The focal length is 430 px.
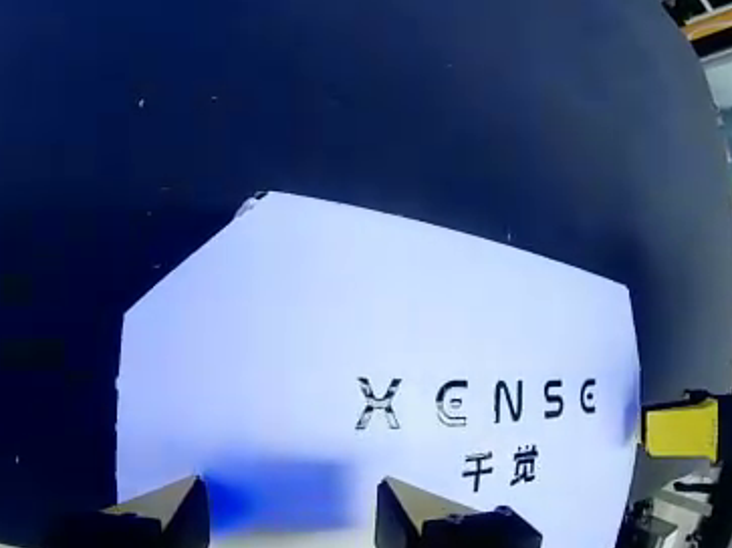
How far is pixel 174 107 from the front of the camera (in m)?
0.15

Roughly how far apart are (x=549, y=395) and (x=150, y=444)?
6.06 inches

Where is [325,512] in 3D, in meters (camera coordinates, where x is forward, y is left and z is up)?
(0.115, 0.010, -0.072)

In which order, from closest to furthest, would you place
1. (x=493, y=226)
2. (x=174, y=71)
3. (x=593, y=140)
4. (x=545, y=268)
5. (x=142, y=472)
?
(x=142, y=472), (x=174, y=71), (x=545, y=268), (x=493, y=226), (x=593, y=140)

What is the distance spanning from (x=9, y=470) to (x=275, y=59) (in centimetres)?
20.0

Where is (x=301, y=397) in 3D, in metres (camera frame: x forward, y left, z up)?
(0.121, 0.019, -0.037)

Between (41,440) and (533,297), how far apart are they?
0.656ft

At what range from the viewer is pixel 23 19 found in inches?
4.58

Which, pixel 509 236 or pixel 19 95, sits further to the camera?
pixel 509 236

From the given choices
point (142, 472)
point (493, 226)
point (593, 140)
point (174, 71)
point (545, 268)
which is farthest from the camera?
point (593, 140)

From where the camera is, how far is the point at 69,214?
4.93 inches

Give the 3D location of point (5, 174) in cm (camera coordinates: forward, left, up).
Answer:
(11.4, 13.0, 4.3)

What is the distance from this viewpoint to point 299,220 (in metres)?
0.13

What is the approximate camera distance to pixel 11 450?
105 millimetres

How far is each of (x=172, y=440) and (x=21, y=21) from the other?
0.619 ft

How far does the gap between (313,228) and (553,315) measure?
11.1 centimetres

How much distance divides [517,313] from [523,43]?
0.20 metres

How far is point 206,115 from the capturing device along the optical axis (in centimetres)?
15.1

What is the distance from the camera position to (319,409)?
4.82 inches

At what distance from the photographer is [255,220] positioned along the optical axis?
4.85 inches

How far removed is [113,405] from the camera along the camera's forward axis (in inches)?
4.95

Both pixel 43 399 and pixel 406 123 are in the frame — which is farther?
pixel 406 123

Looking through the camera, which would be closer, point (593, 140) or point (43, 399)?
point (43, 399)
